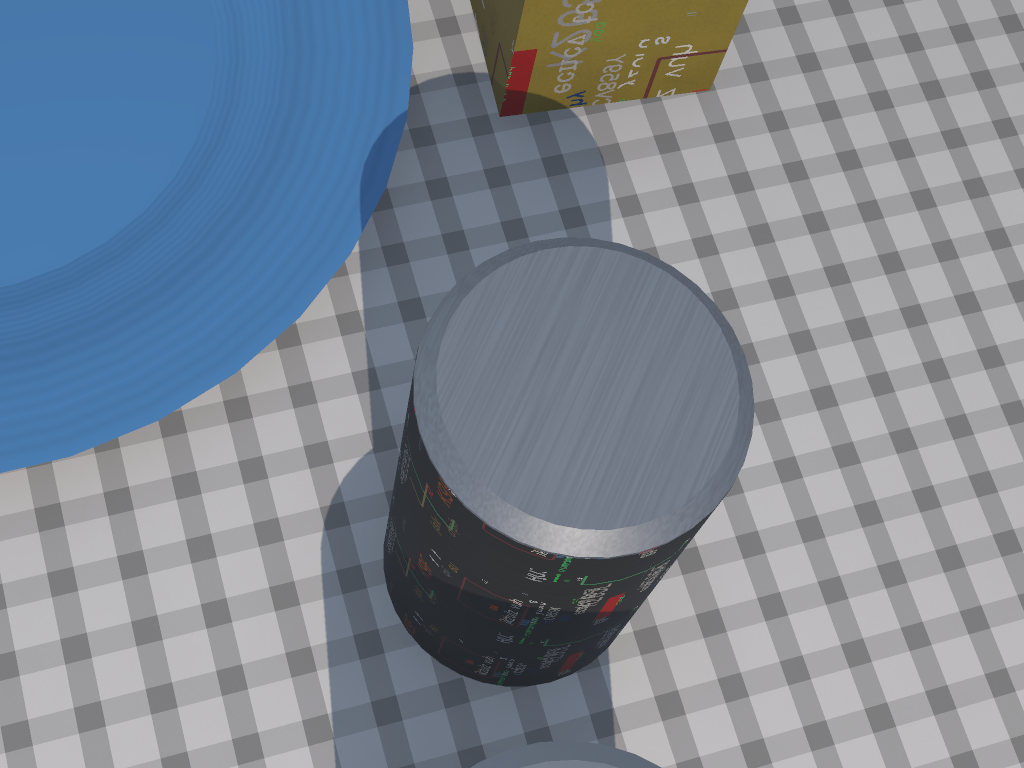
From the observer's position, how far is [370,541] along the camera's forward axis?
1.359 feet

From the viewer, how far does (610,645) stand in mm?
411

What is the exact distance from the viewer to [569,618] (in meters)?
0.337

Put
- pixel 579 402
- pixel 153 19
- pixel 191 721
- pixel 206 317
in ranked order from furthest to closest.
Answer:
pixel 153 19 > pixel 206 317 > pixel 191 721 > pixel 579 402

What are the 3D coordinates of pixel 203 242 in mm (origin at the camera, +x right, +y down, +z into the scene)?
(-82, -38, 429)

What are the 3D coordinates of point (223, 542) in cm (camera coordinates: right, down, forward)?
(-7.3, 4.0, 40.9)

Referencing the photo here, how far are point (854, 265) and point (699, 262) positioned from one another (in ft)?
0.149

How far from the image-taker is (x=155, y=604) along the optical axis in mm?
401

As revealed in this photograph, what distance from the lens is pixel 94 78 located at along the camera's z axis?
0.451m

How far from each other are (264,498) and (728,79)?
18.8 centimetres

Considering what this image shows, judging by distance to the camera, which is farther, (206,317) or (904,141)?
(904,141)

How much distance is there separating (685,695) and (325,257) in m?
0.147

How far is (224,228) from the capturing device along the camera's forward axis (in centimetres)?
43.1

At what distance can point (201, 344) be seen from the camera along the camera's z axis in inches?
16.31

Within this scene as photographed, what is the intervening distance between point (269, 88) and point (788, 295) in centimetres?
15.7

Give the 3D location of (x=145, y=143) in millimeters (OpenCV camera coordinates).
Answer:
(-101, -66, 445)

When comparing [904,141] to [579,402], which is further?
[904,141]

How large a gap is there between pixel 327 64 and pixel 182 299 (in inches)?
3.24

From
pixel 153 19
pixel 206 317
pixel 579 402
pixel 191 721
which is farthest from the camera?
pixel 153 19

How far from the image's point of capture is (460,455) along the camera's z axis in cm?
29.6

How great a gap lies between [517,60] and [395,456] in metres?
0.113

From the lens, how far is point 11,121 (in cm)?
44.3
